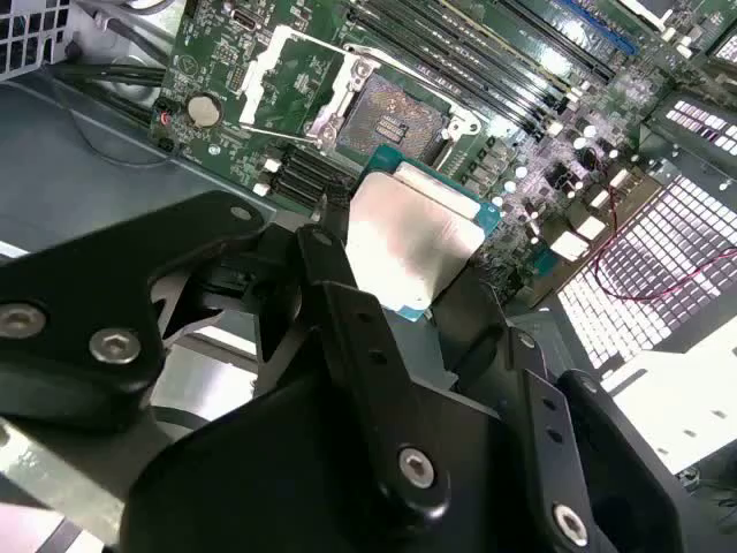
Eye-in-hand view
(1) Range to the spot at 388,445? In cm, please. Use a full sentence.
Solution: Relative to the camera, the spot at 388,445 sits at a depth of 6.1 centimetres.
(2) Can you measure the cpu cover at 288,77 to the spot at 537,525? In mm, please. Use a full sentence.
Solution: The cpu cover at 288,77 and the spot at 537,525 are 286 millimetres apart.
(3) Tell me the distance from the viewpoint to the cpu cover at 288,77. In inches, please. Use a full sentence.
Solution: In camera coordinates, the cpu cover at 288,77 has a depth of 11.4 inches.
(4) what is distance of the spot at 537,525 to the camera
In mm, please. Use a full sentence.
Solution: The distance from the camera to the spot at 537,525 is 64 millimetres.
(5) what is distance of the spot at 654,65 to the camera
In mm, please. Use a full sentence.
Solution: The estimated depth of the spot at 654,65 from the camera is 266 millimetres.
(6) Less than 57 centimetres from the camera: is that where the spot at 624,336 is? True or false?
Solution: true
